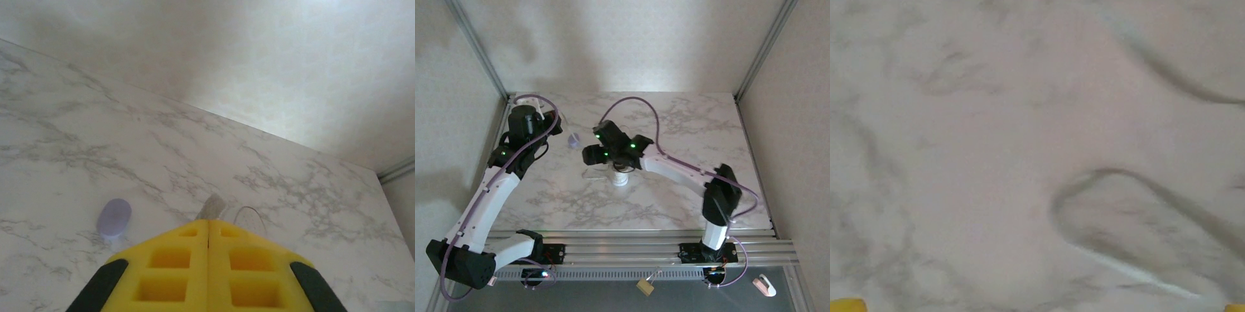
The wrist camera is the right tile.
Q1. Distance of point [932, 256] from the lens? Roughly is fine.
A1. Close to 0.31 meters.

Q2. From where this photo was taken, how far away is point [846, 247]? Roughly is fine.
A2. The depth is 0.34 meters.

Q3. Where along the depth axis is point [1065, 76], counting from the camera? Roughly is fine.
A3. Depth: 0.30 meters.

